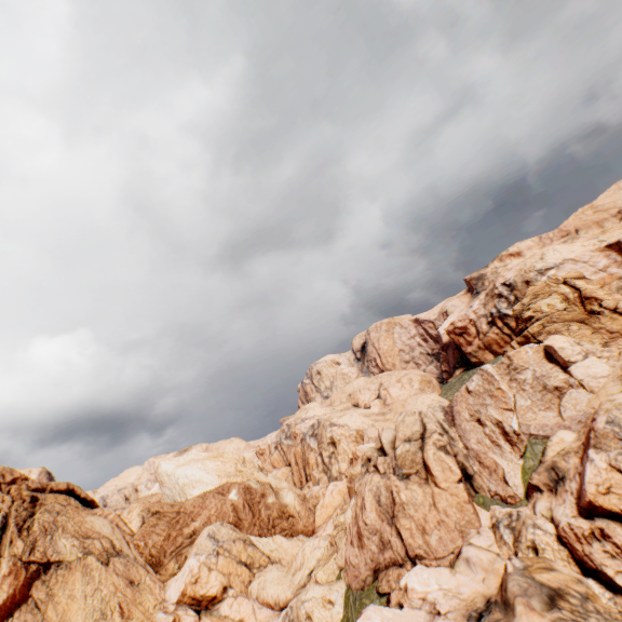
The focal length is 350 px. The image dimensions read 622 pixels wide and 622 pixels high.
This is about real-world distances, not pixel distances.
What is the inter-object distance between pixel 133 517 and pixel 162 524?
30619 millimetres

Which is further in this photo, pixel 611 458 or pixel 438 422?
pixel 438 422

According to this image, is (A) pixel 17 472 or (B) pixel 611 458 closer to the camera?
(B) pixel 611 458

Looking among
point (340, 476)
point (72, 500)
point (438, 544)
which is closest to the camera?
point (438, 544)

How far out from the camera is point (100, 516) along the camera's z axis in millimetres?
41650

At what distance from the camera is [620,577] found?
1563 cm

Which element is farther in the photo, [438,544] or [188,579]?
[188,579]

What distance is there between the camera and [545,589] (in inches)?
639

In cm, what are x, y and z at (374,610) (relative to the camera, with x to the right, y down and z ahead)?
(344, 1640, 1960)

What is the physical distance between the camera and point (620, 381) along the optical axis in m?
21.5

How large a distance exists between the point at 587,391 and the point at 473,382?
6.87 metres

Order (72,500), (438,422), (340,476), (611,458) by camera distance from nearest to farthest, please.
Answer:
(611,458) < (438,422) < (72,500) < (340,476)

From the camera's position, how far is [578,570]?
684 inches

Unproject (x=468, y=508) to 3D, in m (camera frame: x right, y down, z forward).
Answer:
(10.04, 12.60, 22.80)

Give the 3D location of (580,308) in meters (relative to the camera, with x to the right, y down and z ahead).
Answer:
(20.72, -0.23, 27.03)

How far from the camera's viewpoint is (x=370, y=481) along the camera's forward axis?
28.4 meters

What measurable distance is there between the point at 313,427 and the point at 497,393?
193ft

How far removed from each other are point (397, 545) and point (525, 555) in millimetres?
8931

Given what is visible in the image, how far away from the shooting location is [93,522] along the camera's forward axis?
3948 cm

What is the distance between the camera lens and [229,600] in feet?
117

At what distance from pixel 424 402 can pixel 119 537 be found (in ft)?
185

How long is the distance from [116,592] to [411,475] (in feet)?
98.0

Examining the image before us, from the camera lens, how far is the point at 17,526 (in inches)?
1277
